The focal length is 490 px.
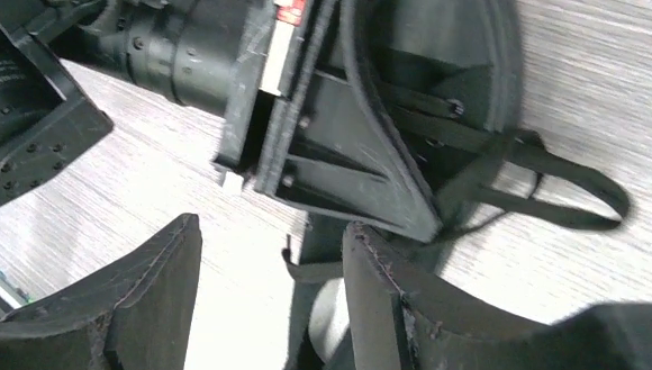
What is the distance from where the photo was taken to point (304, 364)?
10.50 inches

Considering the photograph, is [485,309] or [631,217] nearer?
[485,309]

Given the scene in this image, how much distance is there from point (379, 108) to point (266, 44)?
0.187 feet

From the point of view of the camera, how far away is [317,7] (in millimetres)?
185

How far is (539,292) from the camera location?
0.267 m

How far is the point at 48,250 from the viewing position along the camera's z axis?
452 mm

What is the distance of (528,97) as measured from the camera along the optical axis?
25.2 cm

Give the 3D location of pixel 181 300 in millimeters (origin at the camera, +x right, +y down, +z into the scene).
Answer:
(-35, 28, 115)

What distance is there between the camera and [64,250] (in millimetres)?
441

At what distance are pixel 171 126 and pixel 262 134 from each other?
0.172 metres

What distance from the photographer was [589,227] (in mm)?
239

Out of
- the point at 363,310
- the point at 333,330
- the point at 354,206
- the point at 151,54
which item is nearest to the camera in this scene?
the point at 363,310

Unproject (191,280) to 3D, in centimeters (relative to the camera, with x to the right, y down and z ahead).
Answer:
(-3.7, 2.6, 13.0)

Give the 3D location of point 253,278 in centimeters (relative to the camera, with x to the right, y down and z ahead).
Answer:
(-5.3, 6.7, 34.6)

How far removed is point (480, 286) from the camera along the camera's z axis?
0.916ft

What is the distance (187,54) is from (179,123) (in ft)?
0.516

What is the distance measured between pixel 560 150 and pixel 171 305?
213 millimetres

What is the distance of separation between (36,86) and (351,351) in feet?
0.666

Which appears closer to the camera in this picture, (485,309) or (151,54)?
(485,309)

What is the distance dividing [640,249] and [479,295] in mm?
79

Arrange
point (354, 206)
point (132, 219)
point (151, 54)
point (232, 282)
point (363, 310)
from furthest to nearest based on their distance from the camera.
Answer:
point (132, 219) > point (232, 282) > point (354, 206) > point (151, 54) > point (363, 310)

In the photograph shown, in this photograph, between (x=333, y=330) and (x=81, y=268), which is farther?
(x=81, y=268)

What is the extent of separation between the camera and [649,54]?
22.8cm
